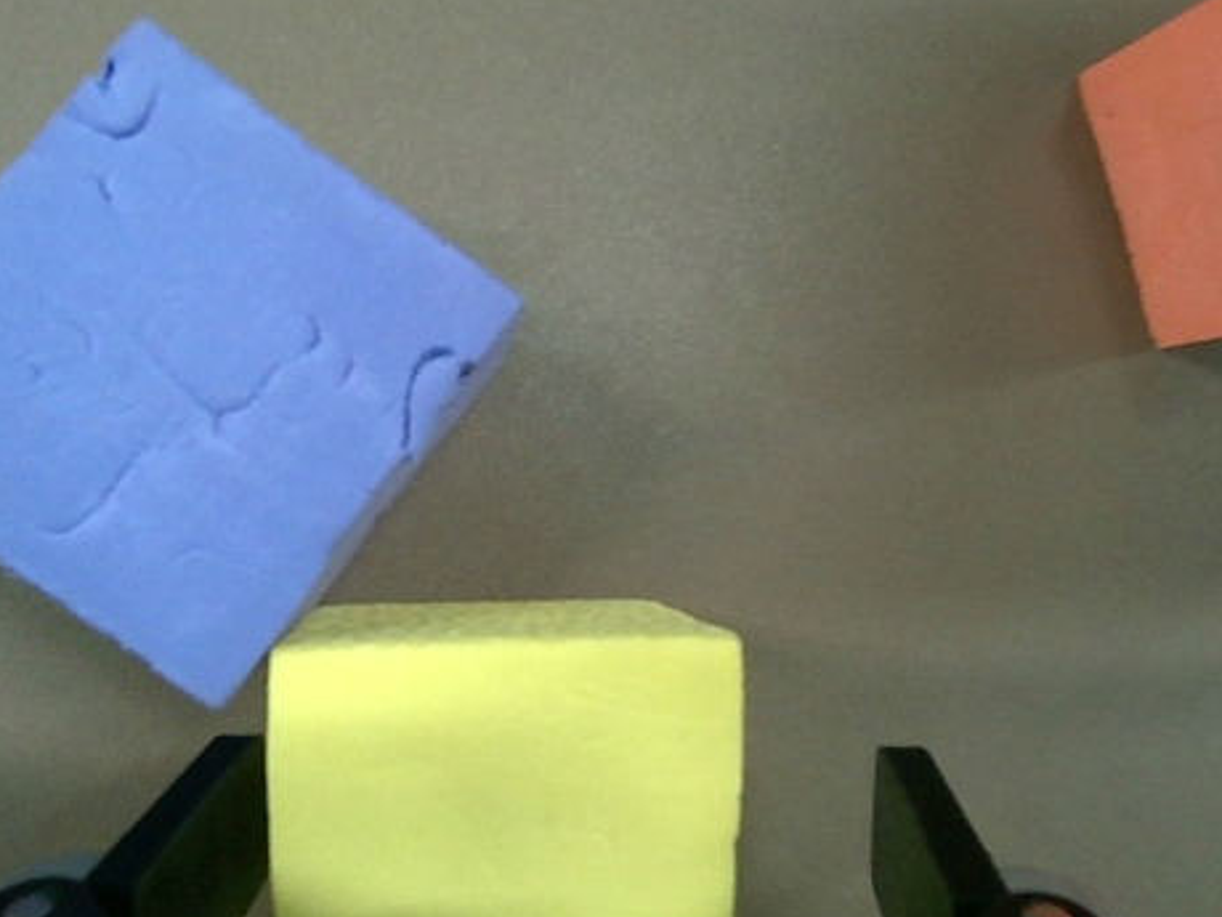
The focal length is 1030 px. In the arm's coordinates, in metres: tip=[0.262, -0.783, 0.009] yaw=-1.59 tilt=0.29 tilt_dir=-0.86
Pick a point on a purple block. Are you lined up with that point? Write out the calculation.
Purple block: pixel (152, 410)
Spot straight below the gripper: (572, 797)
Error right in the picture ≈ -0.055 m
Error up in the picture ≈ 0.058 m
Picture right, in the arm's axes = (cos(yaw), sin(yaw)) = (cos(-1.59), sin(-1.59)) = (-0.019, -1.000)
Picture up, in the arm's axes = (-sin(yaw), cos(yaw)) = (1.000, -0.019)
Move = error right · picture right + error up · picture up = -0.055 · (-0.019, -1.000) + 0.058 · (1.000, -0.019) = (0.059, 0.054) m
Goal = tip + move = (0.262, -0.783) + (0.059, 0.054) = (0.321, -0.729) m
Length of the move = √(0.059² + 0.054²) = 0.080 m
Lined up (within 0.02 m)? 0.080 ≥ 0.02, so no
